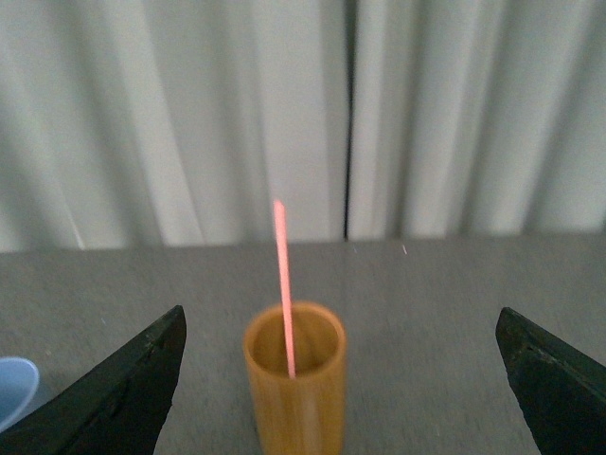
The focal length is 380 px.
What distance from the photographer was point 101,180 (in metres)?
0.601

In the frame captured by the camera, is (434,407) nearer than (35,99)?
Yes

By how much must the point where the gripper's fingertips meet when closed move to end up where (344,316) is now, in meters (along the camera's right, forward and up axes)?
(0.045, 0.394, -0.087)

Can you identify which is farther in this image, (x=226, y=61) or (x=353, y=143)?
(x=353, y=143)

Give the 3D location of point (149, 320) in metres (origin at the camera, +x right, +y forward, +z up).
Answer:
(-0.204, 0.496, -0.117)

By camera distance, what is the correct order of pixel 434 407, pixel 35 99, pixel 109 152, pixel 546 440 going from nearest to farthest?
pixel 546 440, pixel 434 407, pixel 35 99, pixel 109 152

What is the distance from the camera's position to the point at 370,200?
0.616 metres

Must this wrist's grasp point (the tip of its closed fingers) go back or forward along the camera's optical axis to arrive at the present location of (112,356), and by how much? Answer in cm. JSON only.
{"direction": "back", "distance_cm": 2.2}

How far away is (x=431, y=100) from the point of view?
555 mm

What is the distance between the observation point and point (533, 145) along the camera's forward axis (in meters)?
0.573

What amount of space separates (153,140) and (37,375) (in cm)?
36.6

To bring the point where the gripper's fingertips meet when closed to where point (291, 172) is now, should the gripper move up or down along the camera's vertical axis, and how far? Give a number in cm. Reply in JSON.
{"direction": "up", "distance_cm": 11.4}

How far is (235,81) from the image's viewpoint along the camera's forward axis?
540 mm

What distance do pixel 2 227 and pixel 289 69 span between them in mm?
556

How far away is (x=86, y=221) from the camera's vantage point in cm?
62.9

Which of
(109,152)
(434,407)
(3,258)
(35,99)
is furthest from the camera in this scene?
(3,258)

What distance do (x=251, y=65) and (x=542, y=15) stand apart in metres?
0.392

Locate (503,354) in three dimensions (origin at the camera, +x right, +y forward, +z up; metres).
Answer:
(0.052, 0.097, -0.032)

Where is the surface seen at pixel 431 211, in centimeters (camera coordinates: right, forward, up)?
(21.5, 63.4, 3.4)

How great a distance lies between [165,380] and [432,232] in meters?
0.622

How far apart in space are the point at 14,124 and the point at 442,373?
684 mm

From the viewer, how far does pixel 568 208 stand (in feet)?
2.123

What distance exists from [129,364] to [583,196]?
2.479 ft

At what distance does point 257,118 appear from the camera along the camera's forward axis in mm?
562

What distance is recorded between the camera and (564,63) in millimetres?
506

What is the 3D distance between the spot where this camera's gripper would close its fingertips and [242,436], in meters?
0.315
